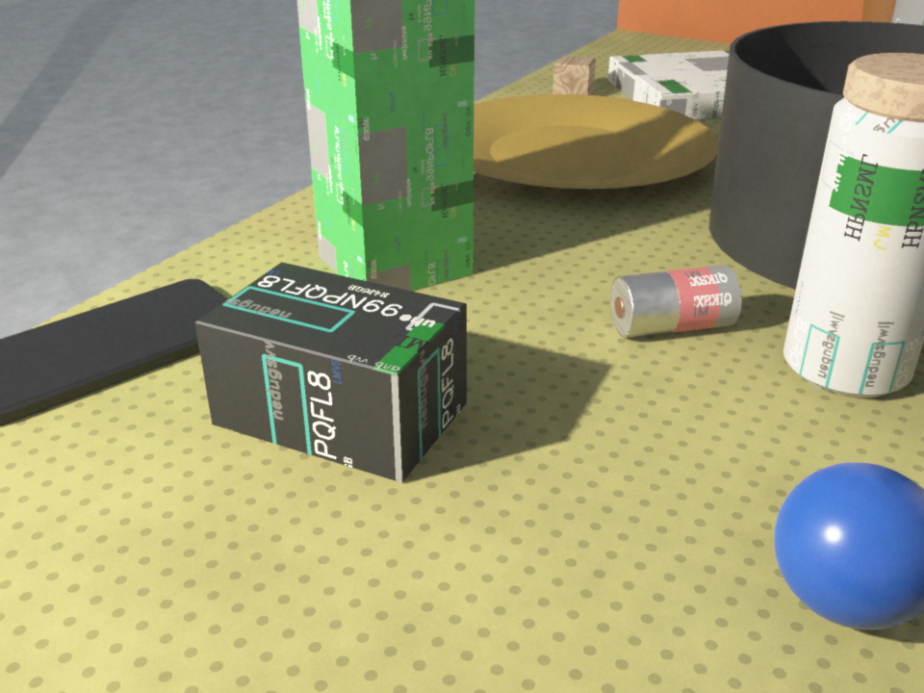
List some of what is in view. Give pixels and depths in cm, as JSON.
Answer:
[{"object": "plate", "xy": [586, 141], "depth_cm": 76.0}, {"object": "battery", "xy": [675, 300], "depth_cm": 48.6}]

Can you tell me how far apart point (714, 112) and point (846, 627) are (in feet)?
1.932

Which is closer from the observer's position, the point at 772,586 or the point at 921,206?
the point at 772,586

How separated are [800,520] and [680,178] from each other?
0.430m

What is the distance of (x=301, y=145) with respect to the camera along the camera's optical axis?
2998mm

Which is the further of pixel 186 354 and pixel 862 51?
pixel 862 51

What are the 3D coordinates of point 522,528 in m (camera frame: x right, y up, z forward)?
(0.024, -0.073, 0.375)

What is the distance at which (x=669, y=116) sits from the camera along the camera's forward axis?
781mm

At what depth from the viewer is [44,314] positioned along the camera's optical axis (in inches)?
81.06

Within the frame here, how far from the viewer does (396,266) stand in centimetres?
53.4

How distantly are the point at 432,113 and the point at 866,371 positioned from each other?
0.253 m

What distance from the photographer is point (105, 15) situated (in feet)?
15.147

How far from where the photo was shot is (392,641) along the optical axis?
1.071 ft

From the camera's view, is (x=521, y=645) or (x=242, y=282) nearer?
(x=521, y=645)

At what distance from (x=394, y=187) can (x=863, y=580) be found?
311 mm

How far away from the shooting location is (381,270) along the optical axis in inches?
20.87

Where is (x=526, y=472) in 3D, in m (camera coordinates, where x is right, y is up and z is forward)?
(0.028, -0.054, 0.406)

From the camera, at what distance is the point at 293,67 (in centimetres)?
379.9
